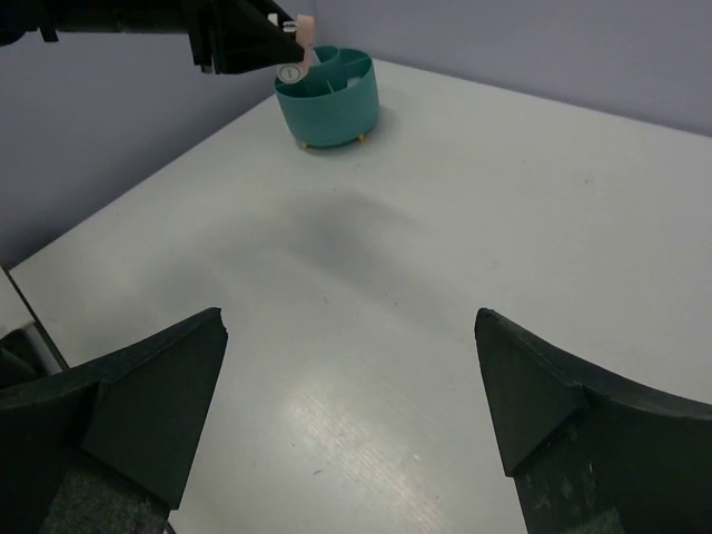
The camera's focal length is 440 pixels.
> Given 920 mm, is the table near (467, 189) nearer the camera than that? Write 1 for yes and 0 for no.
1
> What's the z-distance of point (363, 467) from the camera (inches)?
~14.0 in
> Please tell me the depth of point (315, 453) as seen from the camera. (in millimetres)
~372 mm
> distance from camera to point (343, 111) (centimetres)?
~59.4 cm
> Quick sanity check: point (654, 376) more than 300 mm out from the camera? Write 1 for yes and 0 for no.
1
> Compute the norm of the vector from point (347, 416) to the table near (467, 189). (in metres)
~0.316 m
